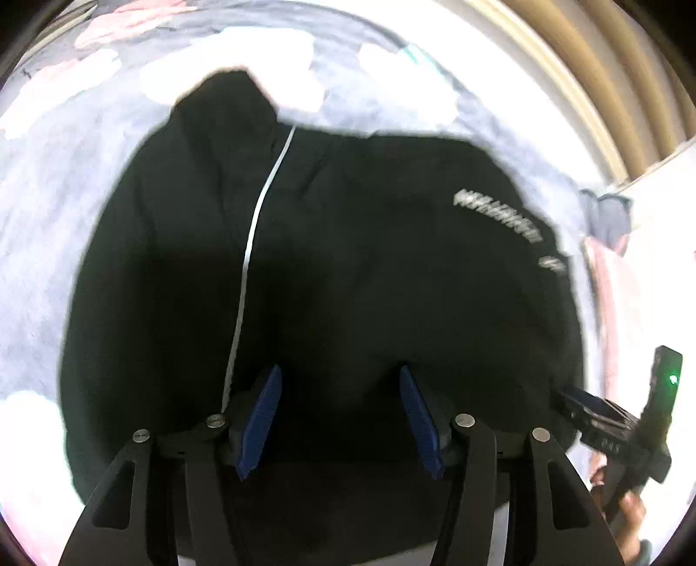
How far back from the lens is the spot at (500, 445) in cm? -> 6.2 cm
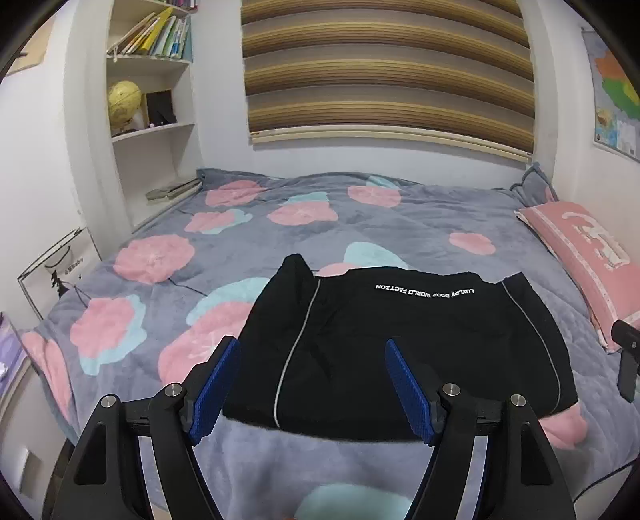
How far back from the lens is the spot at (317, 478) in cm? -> 20.9 cm
